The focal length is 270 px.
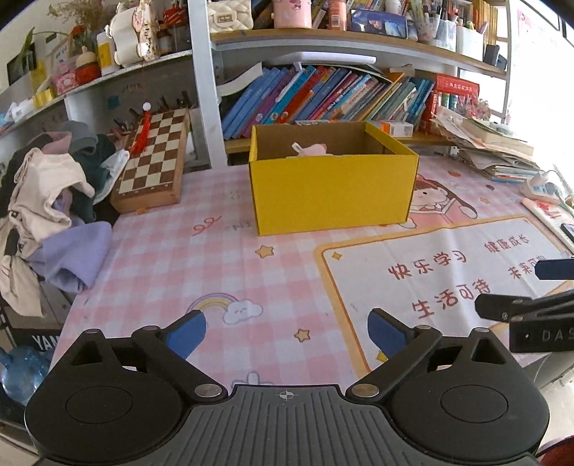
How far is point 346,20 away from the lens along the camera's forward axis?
0.47 meters

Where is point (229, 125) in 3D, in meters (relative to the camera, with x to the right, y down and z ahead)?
(-0.154, -0.322, 0.647)

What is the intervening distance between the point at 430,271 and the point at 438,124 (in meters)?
0.54

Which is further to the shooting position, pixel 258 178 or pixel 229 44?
pixel 229 44

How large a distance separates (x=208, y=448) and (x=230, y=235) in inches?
14.72

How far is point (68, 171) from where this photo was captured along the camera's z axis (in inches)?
13.73

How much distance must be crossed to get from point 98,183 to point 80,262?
21.3 cm

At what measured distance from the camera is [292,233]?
0.40 meters

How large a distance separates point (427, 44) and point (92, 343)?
83.7 cm

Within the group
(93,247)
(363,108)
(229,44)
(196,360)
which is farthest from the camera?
(363,108)

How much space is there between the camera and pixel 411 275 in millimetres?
319

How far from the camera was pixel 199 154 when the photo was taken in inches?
26.35

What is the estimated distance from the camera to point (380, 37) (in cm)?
48.4

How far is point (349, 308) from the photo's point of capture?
287 millimetres

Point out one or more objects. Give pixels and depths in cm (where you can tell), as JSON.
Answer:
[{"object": "folding chessboard", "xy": [154, 163], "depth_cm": 48.5}, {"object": "pink checked table mat", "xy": [201, 272], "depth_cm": 34.1}, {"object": "pink plush toy", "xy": [314, 150]}, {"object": "yellow cardboard box", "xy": [332, 192], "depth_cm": 36.0}]

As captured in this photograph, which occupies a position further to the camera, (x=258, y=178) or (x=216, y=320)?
(x=258, y=178)

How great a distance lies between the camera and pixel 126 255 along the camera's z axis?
0.38m

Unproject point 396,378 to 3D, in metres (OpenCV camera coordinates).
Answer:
(0.030, 0.036, 0.063)
